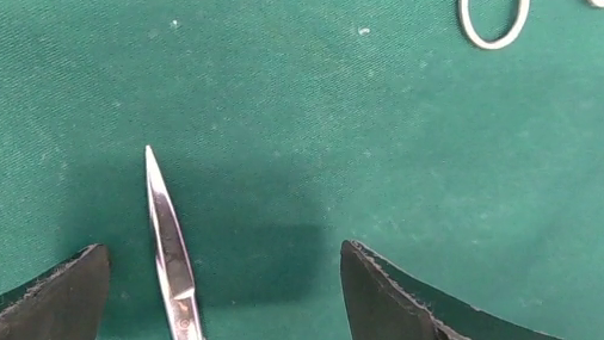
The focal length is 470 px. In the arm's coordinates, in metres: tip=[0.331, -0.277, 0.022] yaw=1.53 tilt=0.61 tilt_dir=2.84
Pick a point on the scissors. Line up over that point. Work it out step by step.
Scissors: at (174, 269)
Spot straight below the gripper: (220, 238)
Offset right in the image: about -0.016 m
Offset up in the image: about -0.009 m
Image right, in the arm's axes = (cos(yaw), sin(yaw)) = (cos(1.53), sin(1.53)) = (0.041, 0.999)
Image up, in the arm's axes = (-sin(yaw), cos(yaw)) = (-0.999, 0.041)
Move = offset right * image right + offset up * image up = -0.016 * (0.041, 0.999) + (-0.009) * (-0.999, 0.041) = (0.008, -0.016) m
New position = tip + move = (0.331, -0.277) + (0.008, -0.016) = (0.339, -0.293) m
Length of the move = sqrt(0.008^2 + (-0.016)^2) = 0.018 m
Lined up already (within 0.02 m)? 0.018 < 0.02, so yes
